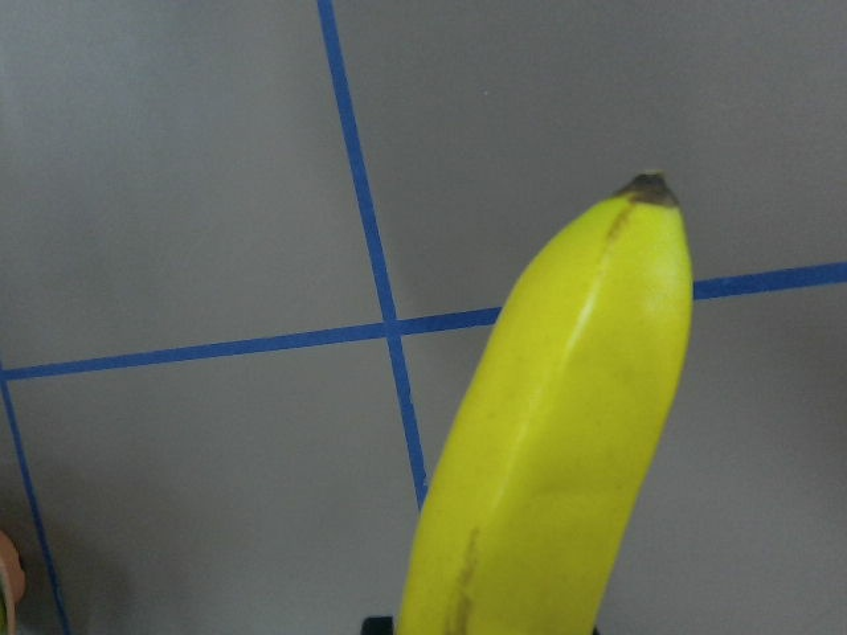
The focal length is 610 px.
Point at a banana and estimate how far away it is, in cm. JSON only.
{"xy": [548, 453], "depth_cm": 11.4}
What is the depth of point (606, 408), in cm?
11.5
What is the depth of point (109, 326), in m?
0.487
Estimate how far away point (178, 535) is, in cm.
49.7
